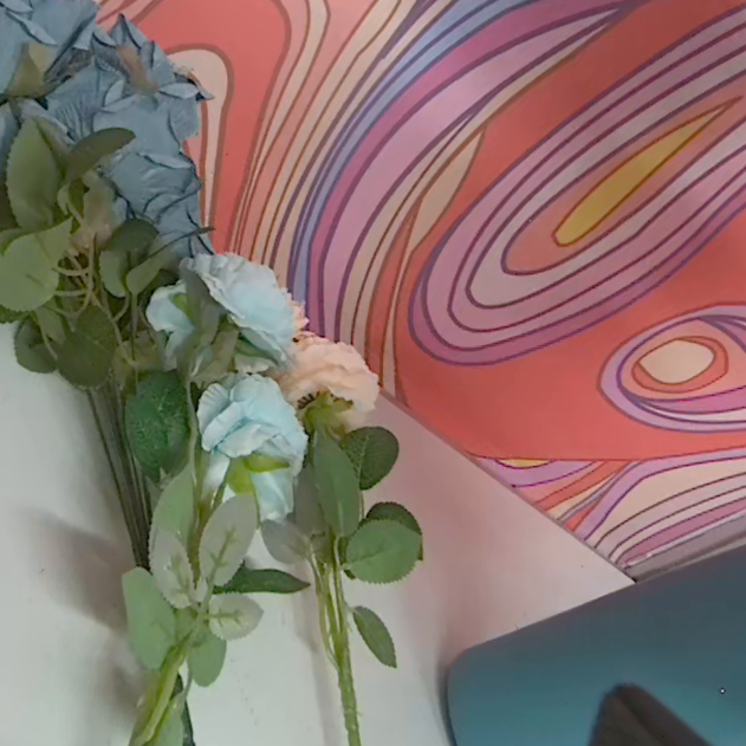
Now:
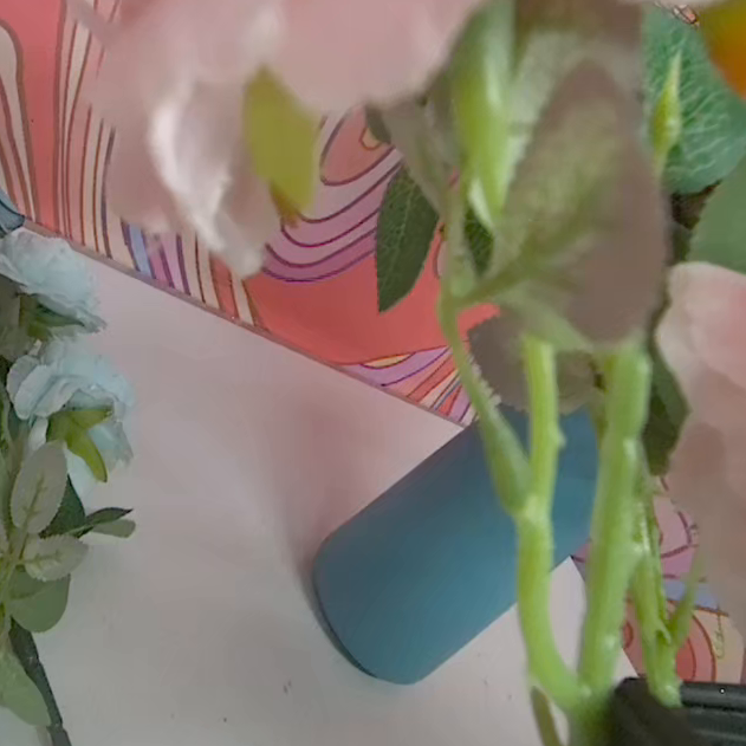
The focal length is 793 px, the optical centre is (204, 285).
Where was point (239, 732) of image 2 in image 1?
out of view
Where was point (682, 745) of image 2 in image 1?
on the gripper
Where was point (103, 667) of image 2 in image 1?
out of view
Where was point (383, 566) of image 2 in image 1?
[532, 707]
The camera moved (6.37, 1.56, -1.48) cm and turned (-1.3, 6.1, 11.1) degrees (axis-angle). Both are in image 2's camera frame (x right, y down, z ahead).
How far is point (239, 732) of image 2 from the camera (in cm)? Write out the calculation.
Match in image 1: out of view, so can't triangulate
Estimated depth ≈ 40.0 cm
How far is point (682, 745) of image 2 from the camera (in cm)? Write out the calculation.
Match in image 1: it moves with the camera, so can't triangulate
Estimated depth ≈ 8.1 cm
